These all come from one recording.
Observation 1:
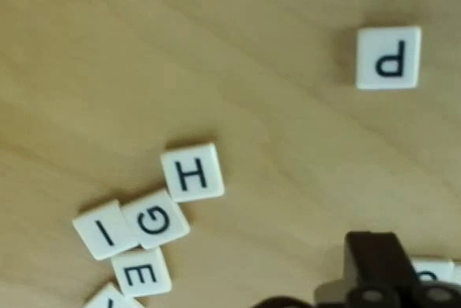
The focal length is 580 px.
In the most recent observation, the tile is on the right.
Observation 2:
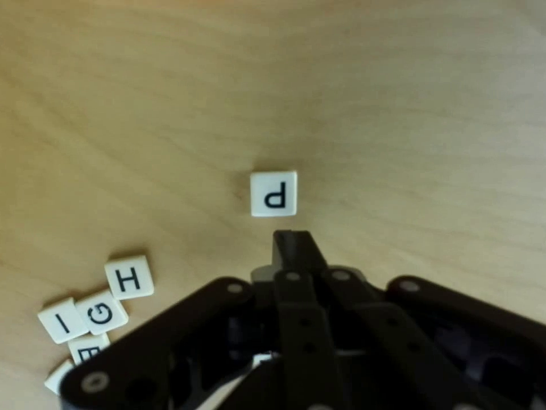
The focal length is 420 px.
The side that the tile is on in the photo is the left.
